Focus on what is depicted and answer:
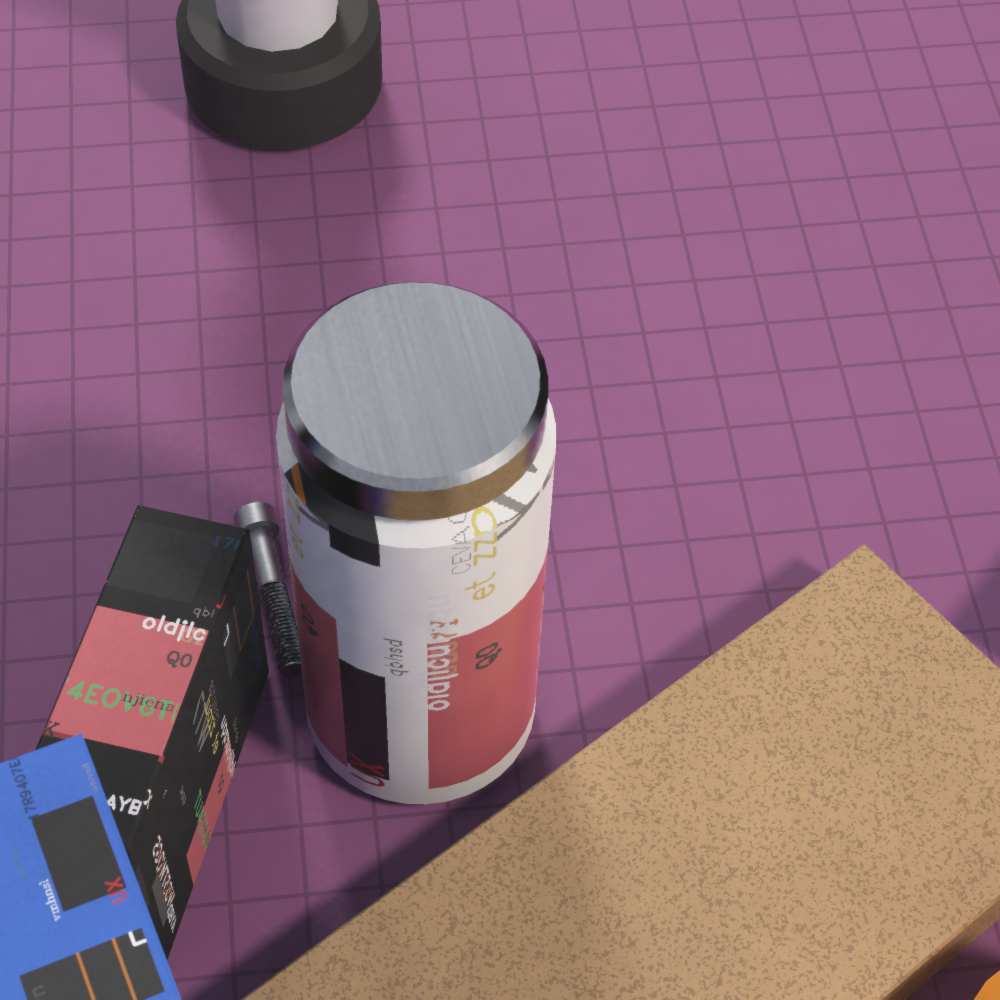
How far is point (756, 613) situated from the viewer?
0.59 meters

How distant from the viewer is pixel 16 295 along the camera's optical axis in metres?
0.66

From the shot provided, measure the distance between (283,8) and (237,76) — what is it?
0.03 meters

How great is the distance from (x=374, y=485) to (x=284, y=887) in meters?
0.15

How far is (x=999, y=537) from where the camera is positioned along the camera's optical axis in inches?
24.08

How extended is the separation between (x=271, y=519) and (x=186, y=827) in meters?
0.11

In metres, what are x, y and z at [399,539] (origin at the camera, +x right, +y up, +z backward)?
(-0.022, -0.009, -0.447)

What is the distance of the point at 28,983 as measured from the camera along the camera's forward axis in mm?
340

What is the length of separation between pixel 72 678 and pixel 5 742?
84 mm

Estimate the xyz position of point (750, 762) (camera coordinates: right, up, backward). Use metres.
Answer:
(0.066, -0.069, -0.538)

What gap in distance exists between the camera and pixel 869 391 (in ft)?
2.11

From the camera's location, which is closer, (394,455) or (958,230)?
(394,455)

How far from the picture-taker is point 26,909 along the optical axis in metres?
0.35

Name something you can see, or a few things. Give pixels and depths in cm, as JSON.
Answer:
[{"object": "jar", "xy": [417, 535], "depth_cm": 44.7}]

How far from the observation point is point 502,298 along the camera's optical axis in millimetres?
660

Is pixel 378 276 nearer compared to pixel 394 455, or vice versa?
pixel 394 455

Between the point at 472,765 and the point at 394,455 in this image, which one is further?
the point at 472,765

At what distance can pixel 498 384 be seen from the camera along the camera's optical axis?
448 mm
